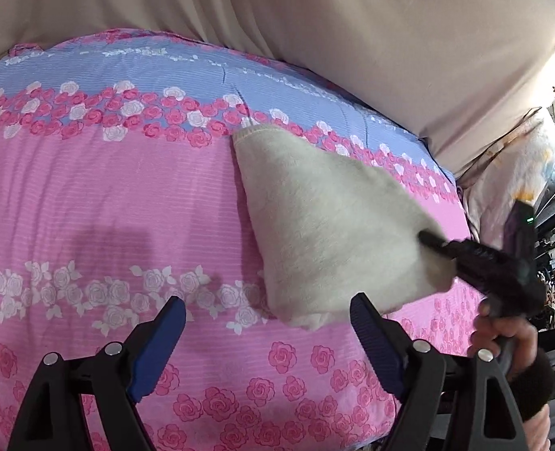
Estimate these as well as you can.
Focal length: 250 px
Depth of the pink flowered bed cover seen at column 86, row 193 from the viewer, in cm? Roughly is fine.
Approx. 21 centimeters.
Distance of the small cream knitted garment seen at column 319, row 224 relative to the beige curtain seen at column 307, row 20, in cm? Roughly is fine.
Approx. 44 centimeters.
Now determine: the spot at pixel column 98, row 56 or the small cream knitted garment seen at column 319, row 224, which is farther from the camera?
The spot at pixel column 98, row 56.
Say how much deeper the spot at pixel column 172, row 29 sits than the spot at pixel column 192, row 144. Give it in cm. Roughly is fine.
Approx. 10 centimeters.
Find out if the beige curtain seen at column 307, row 20 is farther than 20 centimeters from the camera
Return a boolean.
True
